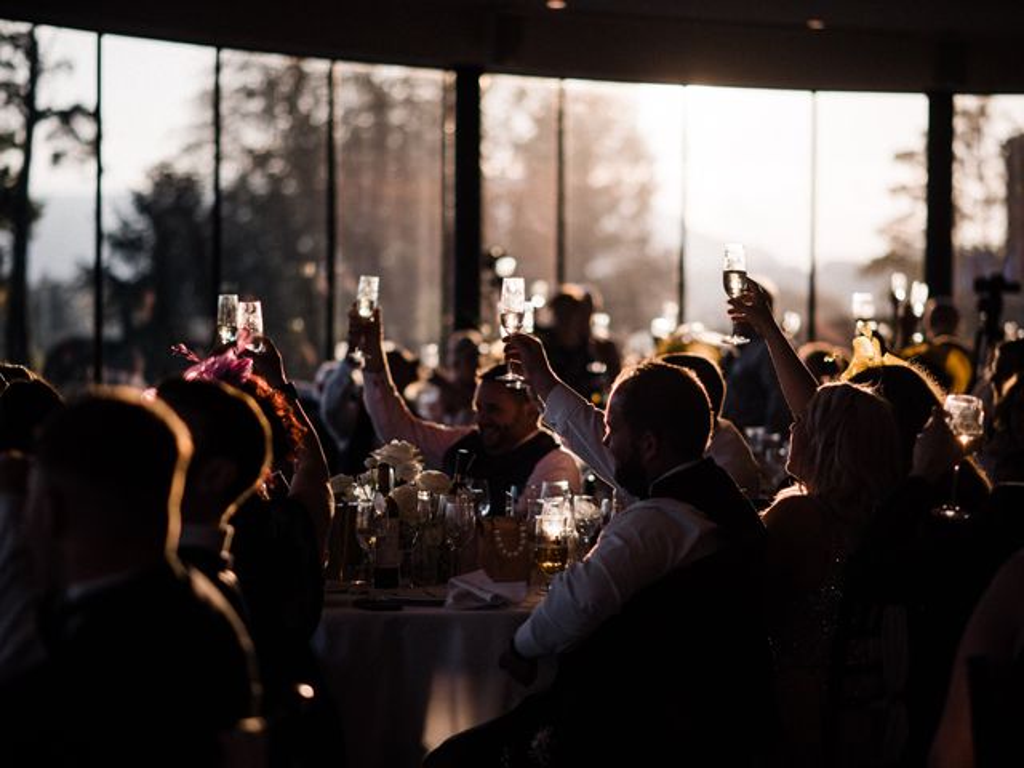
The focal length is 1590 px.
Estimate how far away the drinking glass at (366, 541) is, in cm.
483.2
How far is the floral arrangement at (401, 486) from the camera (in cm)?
500.8
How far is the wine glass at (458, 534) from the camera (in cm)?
489.8
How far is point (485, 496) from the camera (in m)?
5.066
